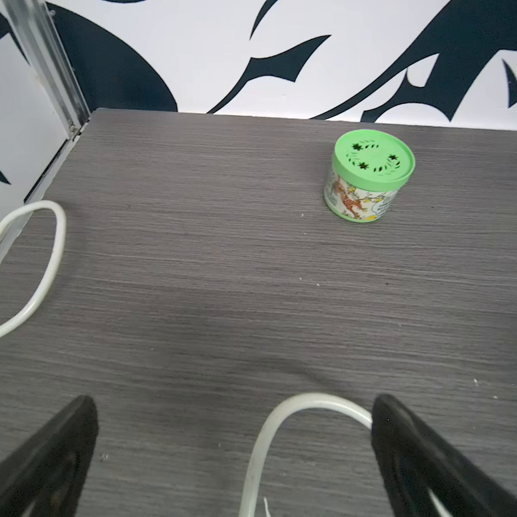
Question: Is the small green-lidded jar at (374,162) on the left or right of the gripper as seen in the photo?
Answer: right

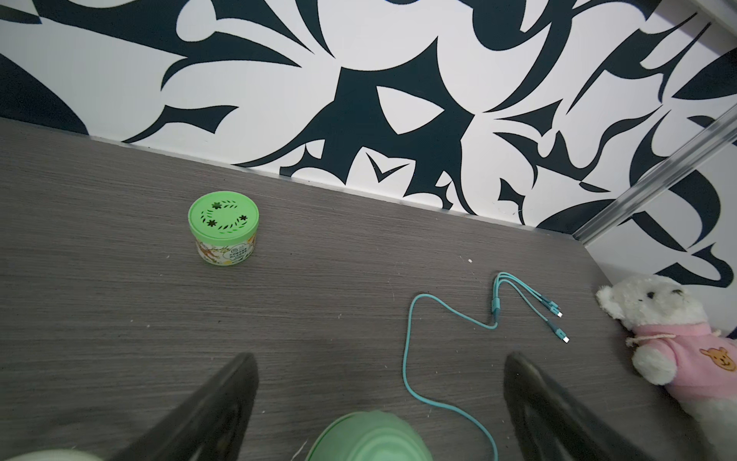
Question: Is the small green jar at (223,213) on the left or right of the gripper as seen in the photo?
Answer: left

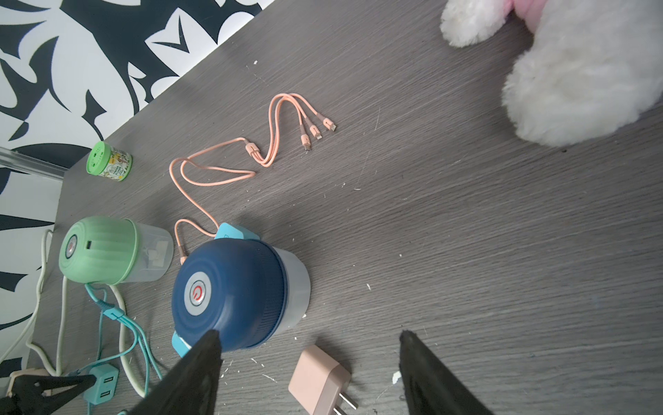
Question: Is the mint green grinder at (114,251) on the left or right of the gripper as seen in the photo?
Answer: left

